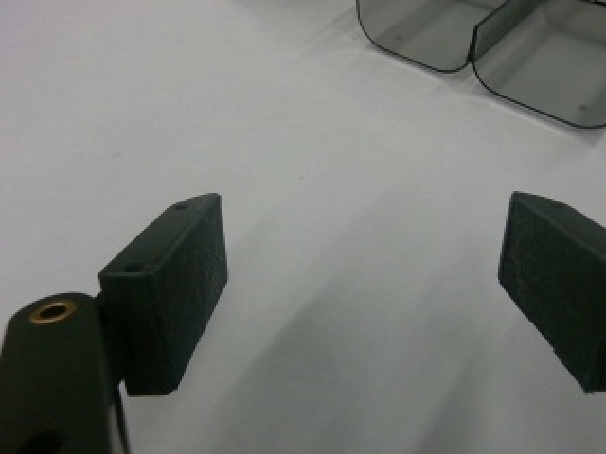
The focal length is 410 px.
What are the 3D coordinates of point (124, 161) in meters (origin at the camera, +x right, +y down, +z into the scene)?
(-0.073, -0.027, 0.174)

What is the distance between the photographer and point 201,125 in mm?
181

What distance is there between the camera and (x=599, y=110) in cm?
13.5

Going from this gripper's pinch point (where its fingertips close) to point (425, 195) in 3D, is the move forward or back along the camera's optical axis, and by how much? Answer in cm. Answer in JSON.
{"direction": "forward", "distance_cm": 3.4}

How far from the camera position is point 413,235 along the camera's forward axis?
133 millimetres

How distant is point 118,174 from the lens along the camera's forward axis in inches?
6.70

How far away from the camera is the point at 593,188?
0.132m

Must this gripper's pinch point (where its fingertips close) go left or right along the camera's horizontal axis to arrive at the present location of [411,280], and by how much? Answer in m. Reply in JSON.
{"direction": "right", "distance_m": 0.019}

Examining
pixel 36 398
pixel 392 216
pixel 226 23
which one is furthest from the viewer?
pixel 226 23

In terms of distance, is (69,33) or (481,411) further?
(69,33)

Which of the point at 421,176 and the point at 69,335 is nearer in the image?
the point at 69,335

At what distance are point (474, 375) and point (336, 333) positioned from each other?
3.9 cm

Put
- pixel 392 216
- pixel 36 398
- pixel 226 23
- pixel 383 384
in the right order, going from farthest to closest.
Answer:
pixel 226 23, pixel 392 216, pixel 383 384, pixel 36 398

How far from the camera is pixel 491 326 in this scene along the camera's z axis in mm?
111

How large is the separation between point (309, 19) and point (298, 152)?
10.1 centimetres

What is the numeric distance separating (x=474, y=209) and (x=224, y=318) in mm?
89

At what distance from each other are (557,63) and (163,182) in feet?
0.494

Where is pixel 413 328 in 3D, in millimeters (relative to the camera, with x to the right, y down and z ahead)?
(32, 29, 114)

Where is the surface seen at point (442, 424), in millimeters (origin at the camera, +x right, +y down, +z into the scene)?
(35, 49, 99)

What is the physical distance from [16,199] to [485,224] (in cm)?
17.7

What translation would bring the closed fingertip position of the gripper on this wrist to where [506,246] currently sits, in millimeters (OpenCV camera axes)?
(35, 9, -11)

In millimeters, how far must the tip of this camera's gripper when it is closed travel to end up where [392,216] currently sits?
36

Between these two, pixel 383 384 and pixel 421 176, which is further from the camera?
pixel 421 176

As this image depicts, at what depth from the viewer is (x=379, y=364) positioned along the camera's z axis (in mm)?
110

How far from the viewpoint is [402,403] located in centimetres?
10.3

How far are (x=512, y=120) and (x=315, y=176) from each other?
0.082 meters

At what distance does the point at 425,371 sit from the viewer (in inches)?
4.21
